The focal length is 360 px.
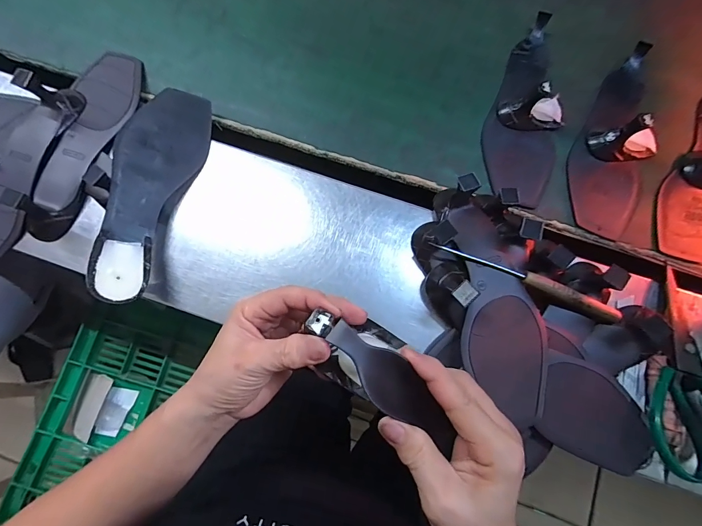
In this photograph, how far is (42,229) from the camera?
40.9 centimetres

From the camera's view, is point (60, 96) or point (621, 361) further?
point (60, 96)

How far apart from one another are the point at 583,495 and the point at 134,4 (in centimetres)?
153.5

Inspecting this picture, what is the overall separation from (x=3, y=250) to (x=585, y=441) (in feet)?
2.14

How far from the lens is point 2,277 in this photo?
520 millimetres

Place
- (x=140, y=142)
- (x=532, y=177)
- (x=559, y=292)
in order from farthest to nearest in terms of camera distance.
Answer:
1. (x=532, y=177)
2. (x=140, y=142)
3. (x=559, y=292)

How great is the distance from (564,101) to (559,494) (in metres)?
1.17

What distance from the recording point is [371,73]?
47.0 centimetres

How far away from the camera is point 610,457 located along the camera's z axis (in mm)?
352

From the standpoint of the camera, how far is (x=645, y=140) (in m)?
0.45

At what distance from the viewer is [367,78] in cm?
47.0

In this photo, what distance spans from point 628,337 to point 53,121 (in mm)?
675

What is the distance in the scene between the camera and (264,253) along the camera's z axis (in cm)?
40.7

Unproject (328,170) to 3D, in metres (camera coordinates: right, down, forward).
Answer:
(-0.028, -0.114, 0.446)

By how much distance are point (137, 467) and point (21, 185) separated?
0.35 metres

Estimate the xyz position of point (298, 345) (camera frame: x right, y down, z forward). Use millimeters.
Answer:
(-34, 53, 236)

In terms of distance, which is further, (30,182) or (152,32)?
(152,32)

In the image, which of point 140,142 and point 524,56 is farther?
point 524,56

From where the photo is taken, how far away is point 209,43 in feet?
1.59

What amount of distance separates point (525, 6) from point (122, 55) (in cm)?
54.6

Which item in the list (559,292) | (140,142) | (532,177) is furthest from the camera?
(532,177)

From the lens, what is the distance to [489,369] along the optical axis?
1.164 ft

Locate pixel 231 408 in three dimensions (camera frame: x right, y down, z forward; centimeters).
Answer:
(-8.6, 10.5, 26.3)
